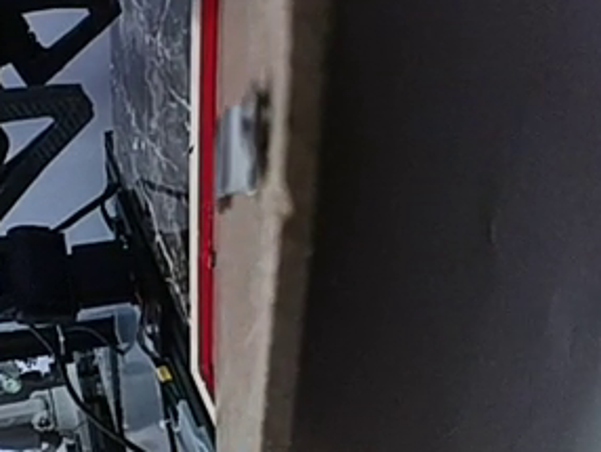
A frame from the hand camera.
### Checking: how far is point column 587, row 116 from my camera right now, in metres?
0.147 metres

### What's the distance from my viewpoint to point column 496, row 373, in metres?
0.193 metres

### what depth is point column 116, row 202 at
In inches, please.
29.2 inches

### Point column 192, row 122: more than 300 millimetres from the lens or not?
yep

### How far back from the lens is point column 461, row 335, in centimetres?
20.7 centimetres

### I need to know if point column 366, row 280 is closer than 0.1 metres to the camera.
nope

